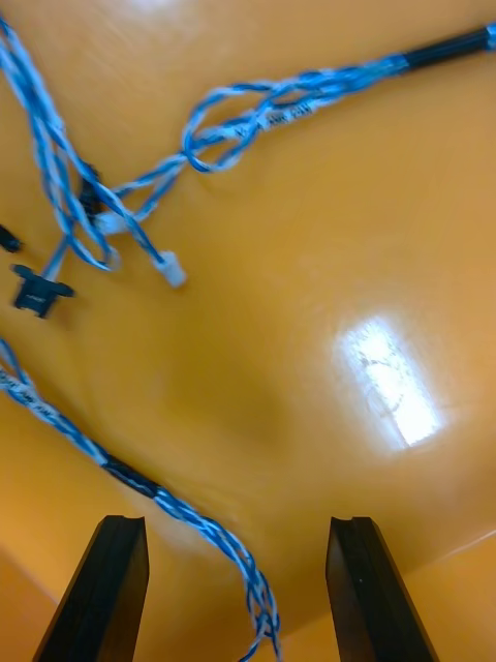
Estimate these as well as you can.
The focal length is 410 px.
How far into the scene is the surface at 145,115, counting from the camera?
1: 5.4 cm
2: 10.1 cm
2
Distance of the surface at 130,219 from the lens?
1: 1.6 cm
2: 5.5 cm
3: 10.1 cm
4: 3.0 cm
3
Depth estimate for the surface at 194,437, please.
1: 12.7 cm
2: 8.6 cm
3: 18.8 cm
1
